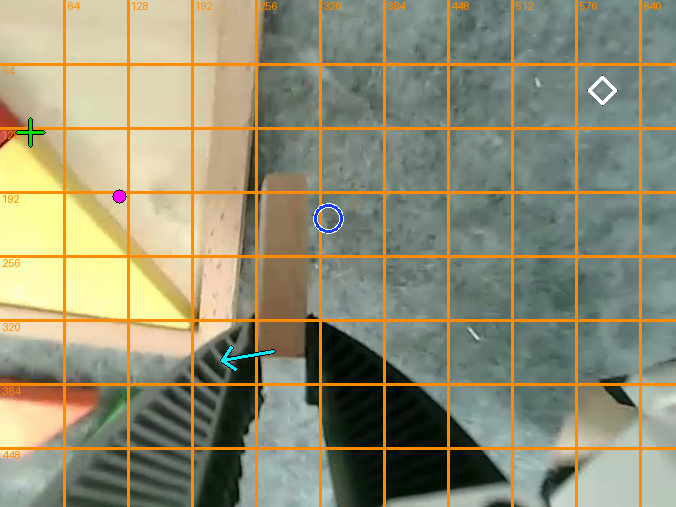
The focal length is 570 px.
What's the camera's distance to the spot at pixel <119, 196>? Approximately 0.162 m
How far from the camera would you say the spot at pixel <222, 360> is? Approximately 0.107 m
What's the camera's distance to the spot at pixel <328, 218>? Approximately 0.167 m
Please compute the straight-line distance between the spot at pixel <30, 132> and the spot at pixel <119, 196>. Approximately 0.028 m
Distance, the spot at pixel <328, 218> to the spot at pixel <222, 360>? Approximately 0.070 m
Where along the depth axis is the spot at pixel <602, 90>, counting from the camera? Approximately 0.152 m
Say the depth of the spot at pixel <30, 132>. Approximately 0.155 m
